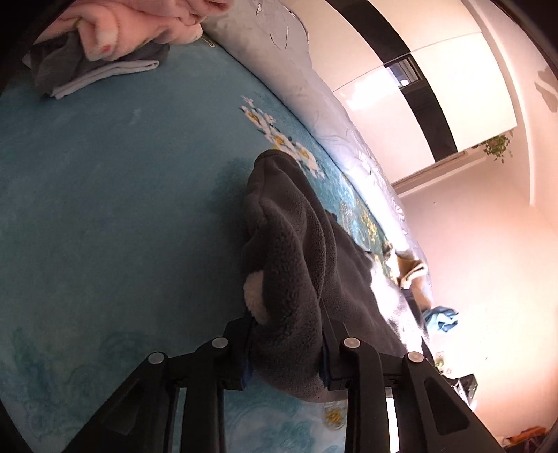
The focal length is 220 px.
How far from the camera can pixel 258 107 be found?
353 mm

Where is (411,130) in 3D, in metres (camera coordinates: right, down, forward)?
(1.124, -1.004, 1.429)

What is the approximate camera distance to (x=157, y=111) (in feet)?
0.543

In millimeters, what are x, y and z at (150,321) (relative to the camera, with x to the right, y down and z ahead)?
(-83, 48, 111)

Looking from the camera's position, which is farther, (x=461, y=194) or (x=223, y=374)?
(x=461, y=194)

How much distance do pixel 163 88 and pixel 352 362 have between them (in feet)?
1.025

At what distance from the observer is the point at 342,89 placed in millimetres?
1333

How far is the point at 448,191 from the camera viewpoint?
2535mm

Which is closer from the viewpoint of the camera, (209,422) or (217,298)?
(209,422)

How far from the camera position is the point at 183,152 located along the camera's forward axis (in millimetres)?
180

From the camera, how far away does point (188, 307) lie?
0.135 meters

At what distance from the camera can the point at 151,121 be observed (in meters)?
0.157

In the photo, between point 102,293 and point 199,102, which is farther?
point 199,102

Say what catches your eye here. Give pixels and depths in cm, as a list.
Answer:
- teal floral blanket [122, 208]: 11.9 cm
- dark grey fleece garment [296, 251]: 9.2 cm

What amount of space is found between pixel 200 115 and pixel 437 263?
9.081 feet

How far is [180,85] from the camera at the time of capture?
204 mm

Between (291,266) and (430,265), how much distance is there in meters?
2.784

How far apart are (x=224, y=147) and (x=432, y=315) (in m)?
0.670
